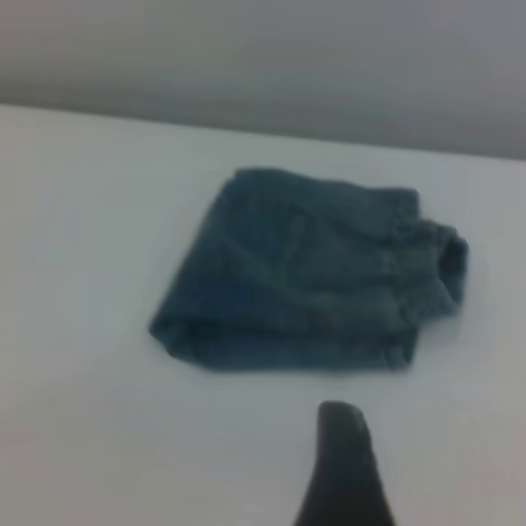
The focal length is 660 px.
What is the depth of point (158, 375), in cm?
59.2
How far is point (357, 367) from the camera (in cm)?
57.8
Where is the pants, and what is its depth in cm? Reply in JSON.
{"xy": [312, 274], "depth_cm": 64.4}
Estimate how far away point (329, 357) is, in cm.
58.4
